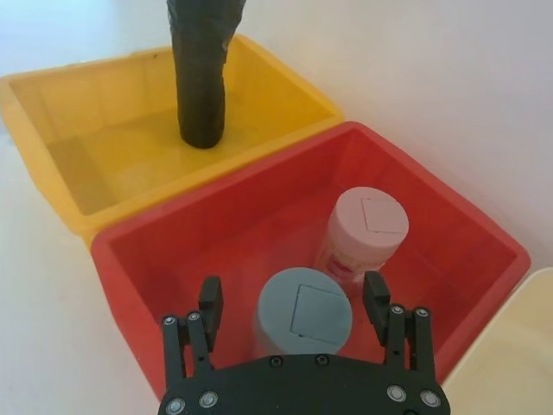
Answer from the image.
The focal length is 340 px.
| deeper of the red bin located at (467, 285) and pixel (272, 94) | pixel (272, 94) |
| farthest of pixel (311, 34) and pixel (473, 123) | pixel (311, 34) |
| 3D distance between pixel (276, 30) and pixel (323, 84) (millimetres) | 114 |
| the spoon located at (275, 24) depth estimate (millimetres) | No spoon in view |
